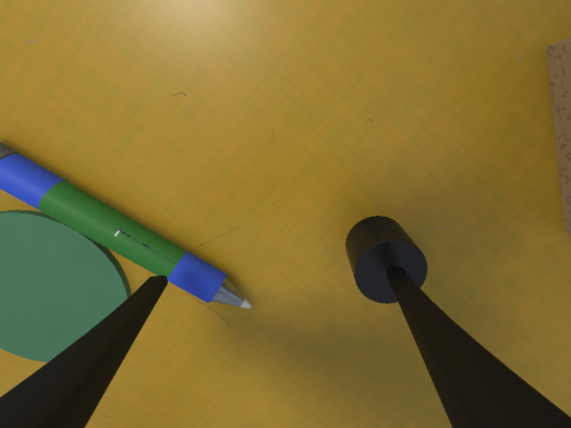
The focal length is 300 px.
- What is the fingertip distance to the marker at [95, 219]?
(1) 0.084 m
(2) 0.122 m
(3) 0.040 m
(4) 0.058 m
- (1) 0.084 m
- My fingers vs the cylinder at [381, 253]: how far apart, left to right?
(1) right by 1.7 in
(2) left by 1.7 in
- (1) right by 1.7 in
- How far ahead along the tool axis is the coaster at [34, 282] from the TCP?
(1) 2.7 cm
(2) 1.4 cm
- (1) 2.7 cm
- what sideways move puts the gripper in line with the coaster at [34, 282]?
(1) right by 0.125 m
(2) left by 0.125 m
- (2) left by 0.125 m
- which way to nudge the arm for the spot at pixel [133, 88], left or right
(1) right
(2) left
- (2) left
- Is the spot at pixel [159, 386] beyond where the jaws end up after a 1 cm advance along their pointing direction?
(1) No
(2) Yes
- (2) Yes
